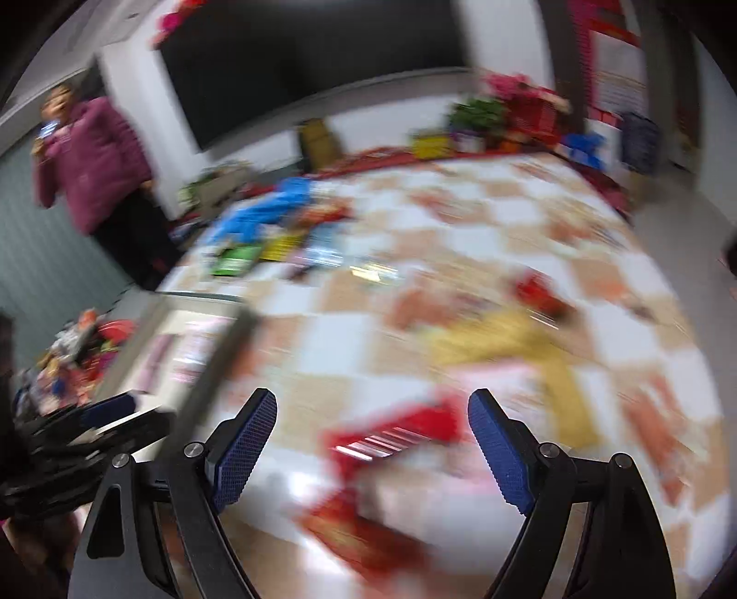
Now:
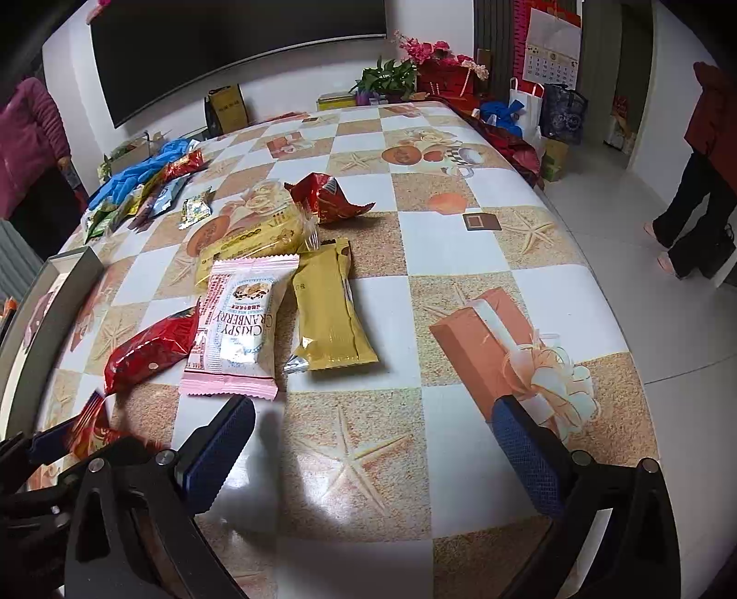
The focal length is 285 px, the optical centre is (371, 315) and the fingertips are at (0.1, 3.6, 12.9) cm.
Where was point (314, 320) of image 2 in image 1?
[566, 415]
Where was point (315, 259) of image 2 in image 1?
[550, 359]
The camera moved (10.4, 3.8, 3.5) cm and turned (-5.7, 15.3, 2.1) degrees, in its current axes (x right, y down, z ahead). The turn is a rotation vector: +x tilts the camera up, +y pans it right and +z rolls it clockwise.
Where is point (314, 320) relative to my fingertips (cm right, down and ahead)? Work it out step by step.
Match in image 1: (566, 415)
Lens distortion: too large to triangulate
Depth by eye ≈ 12.5 cm
Right of the camera = (x − centre x) × depth / focal length = (314 − 371) × 12.5 / 285 = -2.5 cm
Down from the camera = (y − centre y) × depth / focal length = (320 − 315) × 12.5 / 285 = 0.2 cm
From the fingertips = (right, down, depth) − fingertips = (-2.5, 0.2, 12.5) − (0.1, 3.6, 12.9) = (-2.6, -3.4, -0.4) cm
Would closing now pinch that exact spot? no
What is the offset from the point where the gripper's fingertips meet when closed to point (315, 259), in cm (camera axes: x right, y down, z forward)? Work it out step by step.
Match in image 1: (550, 359)
Lens distortion: too large to triangulate
Depth by eye ≈ 15.3 cm
Right of the camera = (x − centre x) × depth / focal length = (315 − 371) × 15.3 / 285 = -3.0 cm
Down from the camera = (y − centre y) × depth / focal length = (259 − 315) × 15.3 / 285 = -3.0 cm
From the fingertips = (right, down, depth) − fingertips = (-3.0, -3.0, 15.3) − (0.1, 3.6, 12.9) = (-3.1, -6.6, 2.4) cm
Would closing now pinch that exact spot? no
